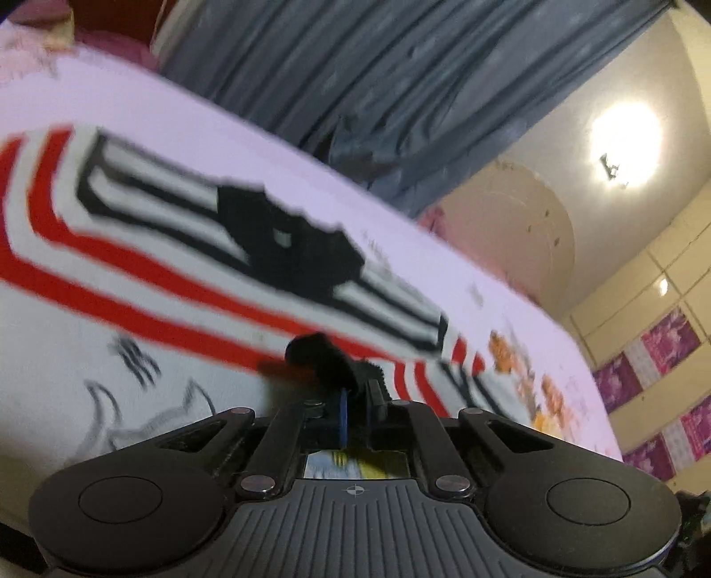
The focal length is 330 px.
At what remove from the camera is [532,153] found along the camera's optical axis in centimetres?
143.9

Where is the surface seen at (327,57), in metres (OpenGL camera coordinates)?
(-0.116, 0.998, -1.038)

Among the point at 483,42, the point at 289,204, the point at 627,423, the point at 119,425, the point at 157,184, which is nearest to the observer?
the point at 119,425

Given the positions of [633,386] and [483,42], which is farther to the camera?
[633,386]

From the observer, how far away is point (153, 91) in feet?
0.822

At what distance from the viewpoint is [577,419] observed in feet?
1.573

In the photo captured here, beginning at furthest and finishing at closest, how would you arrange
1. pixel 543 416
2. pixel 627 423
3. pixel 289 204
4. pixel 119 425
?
pixel 627 423 > pixel 543 416 > pixel 289 204 > pixel 119 425

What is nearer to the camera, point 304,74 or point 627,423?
point 304,74

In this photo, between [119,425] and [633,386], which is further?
[633,386]

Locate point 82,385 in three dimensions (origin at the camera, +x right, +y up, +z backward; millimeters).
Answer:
(-117, -33, -102)

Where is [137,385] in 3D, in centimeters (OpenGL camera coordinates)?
(-9.8, -3.4, -12.2)

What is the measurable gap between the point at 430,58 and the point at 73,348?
57.85 inches

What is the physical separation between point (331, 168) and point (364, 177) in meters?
0.148

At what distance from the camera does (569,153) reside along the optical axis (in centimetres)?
143.7

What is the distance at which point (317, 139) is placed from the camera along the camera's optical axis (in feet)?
4.194

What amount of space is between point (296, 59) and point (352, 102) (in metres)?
0.301

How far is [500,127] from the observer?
4.020 feet

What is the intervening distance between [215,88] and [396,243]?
123.3 cm

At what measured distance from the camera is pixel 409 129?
1.211m

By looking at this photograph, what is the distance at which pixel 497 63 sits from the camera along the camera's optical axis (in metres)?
1.008

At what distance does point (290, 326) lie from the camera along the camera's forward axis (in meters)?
0.207

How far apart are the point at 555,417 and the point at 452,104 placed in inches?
47.37

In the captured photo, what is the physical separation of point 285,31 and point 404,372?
4.444ft
